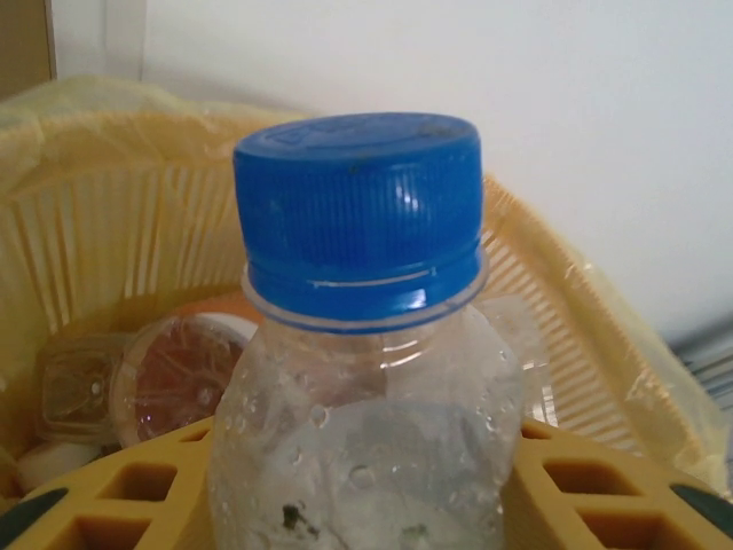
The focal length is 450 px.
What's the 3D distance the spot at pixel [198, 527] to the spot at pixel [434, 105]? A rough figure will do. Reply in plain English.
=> It comes to 408 millimeters.
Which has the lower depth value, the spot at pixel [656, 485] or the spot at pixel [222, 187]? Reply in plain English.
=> Looks like the spot at pixel [656, 485].
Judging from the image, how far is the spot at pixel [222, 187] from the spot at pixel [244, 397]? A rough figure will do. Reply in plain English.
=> Around 132 millimeters.
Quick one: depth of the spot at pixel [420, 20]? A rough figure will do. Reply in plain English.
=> The camera is 349 millimeters from the spot at pixel [420, 20].
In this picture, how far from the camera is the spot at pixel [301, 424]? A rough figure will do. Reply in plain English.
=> Close to 63 millimeters.
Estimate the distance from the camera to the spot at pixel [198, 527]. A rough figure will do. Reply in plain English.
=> I'd estimate 57 millimeters.
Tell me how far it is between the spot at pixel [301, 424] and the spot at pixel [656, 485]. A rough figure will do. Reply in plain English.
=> About 50 millimeters apart.
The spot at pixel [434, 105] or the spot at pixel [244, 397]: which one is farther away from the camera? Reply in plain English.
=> The spot at pixel [434, 105] is farther.
